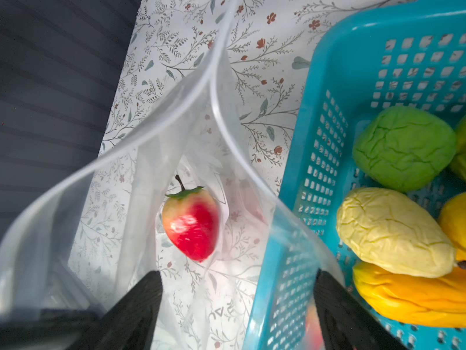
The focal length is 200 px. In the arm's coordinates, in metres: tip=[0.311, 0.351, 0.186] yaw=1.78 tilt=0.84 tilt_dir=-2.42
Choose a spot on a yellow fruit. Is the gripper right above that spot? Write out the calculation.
Yellow fruit: at (463, 299)
Going straight down, the gripper lands at: (277, 258)
Gap right in the picture ≈ 0.118 m
Gap up in the picture ≈ -0.026 m
Picture right, in the arm's axes = (cos(yaw), sin(yaw)) = (cos(1.78), sin(1.78)) = (-0.208, 0.978)
Picture up, in the arm's axes = (-sin(yaw), cos(yaw)) = (-0.978, -0.208)
Move = gap right × picture right + gap up × picture up = 0.118 × (-0.208, 0.978) + (-0.026) × (-0.978, -0.208) = (0.001, 0.121) m
New position = tip + move = (0.311, 0.351) + (0.001, 0.121) = (0.312, 0.472) m
Distance to move = √(0.001² + 0.121²) = 0.121 m
Lined up (within 0.02 m)? 0.121 ≥ 0.02, so no
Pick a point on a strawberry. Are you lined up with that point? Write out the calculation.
Strawberry: at (189, 214)
Going straight down, the gripper lands at: (277, 258)
Gap right in the picture ≈ -0.091 m
Gap up in the picture ≈ 0.034 m
Picture right, in the arm's axes = (cos(yaw), sin(yaw)) = (cos(1.78), sin(1.78)) = (-0.208, 0.978)
Picture up, in the arm's axes = (-sin(yaw), cos(yaw)) = (-0.978, -0.208)
Move = gap right × picture right + gap up × picture up = -0.091 × (-0.208, 0.978) + 0.034 × (-0.978, -0.208) = (-0.014, -0.096) m
New position = tip + move = (0.311, 0.351) + (-0.014, -0.096) = (0.297, 0.255) m
Distance to move = √((-0.014)² + (-0.096)²) = 0.097 m
Lined up (within 0.02 m)? 0.097 ≥ 0.02, so no
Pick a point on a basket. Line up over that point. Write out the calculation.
Basket: at (438, 57)
Going straight down, the gripper lands at: (277, 258)
Gap right in the picture ≈ 0.125 m
Gap up in the picture ≈ 0.139 m
Picture right, in the arm's axes = (cos(yaw), sin(yaw)) = (cos(1.78), sin(1.78)) = (-0.208, 0.978)
Picture up, in the arm's axes = (-sin(yaw), cos(yaw)) = (-0.978, -0.208)
Move = gap right × picture right + gap up × picture up = 0.125 × (-0.208, 0.978) + 0.139 × (-0.978, -0.208) = (-0.162, 0.093) m
New position = tip + move = (0.311, 0.351) + (-0.162, 0.093) = (0.149, 0.444) m
Distance to move = √((-0.162)² + 0.093²) = 0.187 m
Already lined up (within 0.02 m)? 0.187 ≥ 0.02, so no
